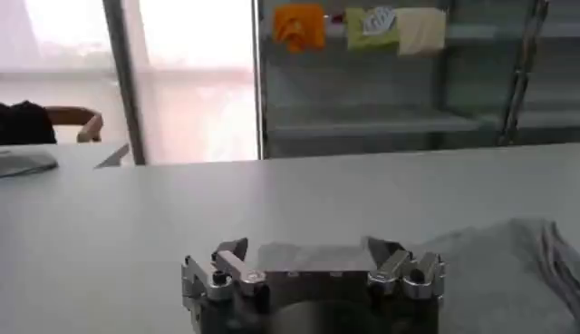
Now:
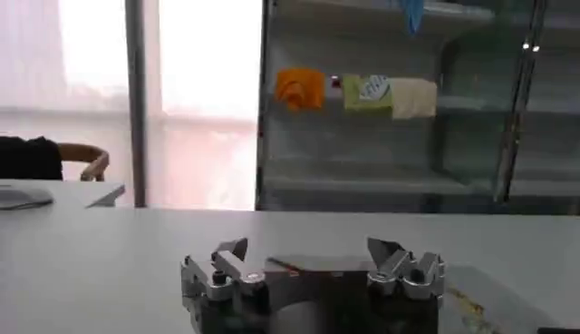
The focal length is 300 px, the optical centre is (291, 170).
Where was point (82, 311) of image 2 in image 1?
[119, 271]
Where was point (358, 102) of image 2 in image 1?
[362, 38]
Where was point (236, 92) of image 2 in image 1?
[227, 37]
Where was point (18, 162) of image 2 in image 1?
[7, 129]
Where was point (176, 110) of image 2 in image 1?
[165, 64]
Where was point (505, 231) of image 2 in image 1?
[526, 163]
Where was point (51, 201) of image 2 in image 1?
[55, 164]
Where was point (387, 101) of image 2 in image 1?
[393, 35]
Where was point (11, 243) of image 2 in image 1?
[26, 209]
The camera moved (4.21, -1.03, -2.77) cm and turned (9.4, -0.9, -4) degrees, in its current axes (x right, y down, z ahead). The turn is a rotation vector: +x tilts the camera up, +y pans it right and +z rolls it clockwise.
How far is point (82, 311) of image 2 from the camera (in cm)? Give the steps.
Match in image 1: (119, 271)
Lens distortion: small
With the camera's turn undone = (119, 271) rotated by (-9.4, 0.9, 4) degrees = (105, 315)
Shift in x = 105 - 82 = 23 px
Pixels from centre = 105 - 291 = -186 px
Depth = (focal length * move right - pixels from centre * move ahead) / shift = (300 * 4.21 - (-186) * (-2.77)) / 23 = (1263 - 515.22) / 23 = 747.78 / 23 = 32.5 cm
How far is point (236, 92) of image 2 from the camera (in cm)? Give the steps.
Match in image 1: (227, 37)
Lens distortion: small
With the camera's turn undone = (227, 37) rotated by (-9.4, 0.9, 4) degrees = (243, 89)
Shift in x = 243 - 236 = 7 px, too small to triangulate
Depth: about 166.1 cm
